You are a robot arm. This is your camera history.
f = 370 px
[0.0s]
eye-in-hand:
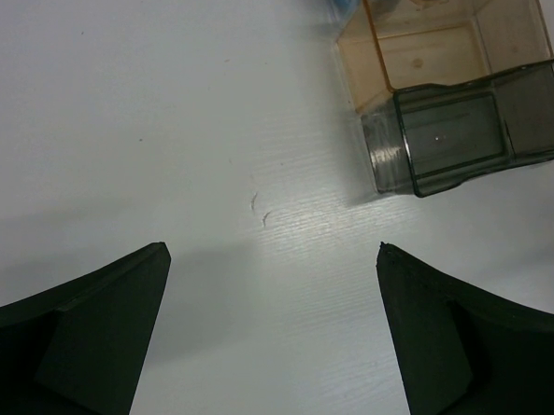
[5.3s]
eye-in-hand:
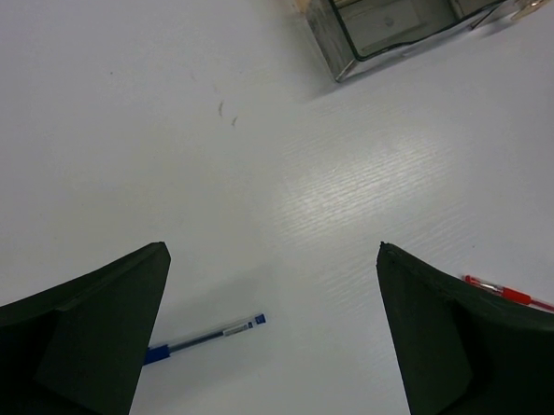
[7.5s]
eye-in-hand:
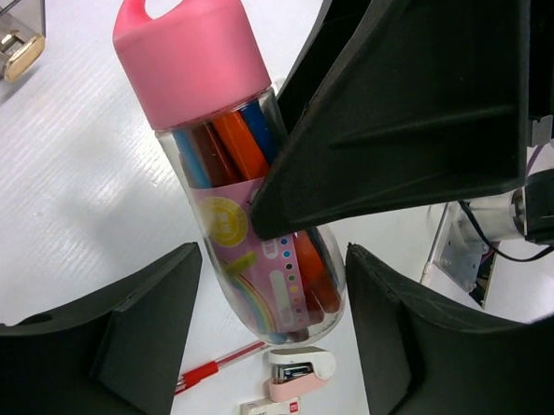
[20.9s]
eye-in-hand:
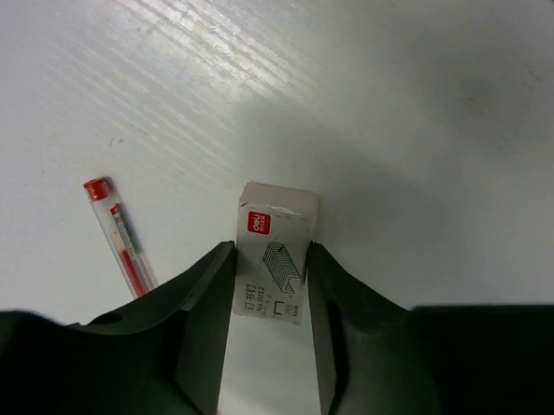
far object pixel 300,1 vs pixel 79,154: Pixel 79,154
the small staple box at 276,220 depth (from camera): 13.4 cm
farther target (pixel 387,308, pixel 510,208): Pixel 510,208
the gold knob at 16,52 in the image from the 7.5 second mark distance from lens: 25.2 cm
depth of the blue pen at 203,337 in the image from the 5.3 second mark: 31.1 cm
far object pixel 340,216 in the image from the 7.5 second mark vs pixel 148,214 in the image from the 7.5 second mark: Pixel 148,214 in the image from the 7.5 second mark
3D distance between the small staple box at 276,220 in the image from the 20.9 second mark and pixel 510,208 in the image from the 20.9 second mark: 9.1 cm
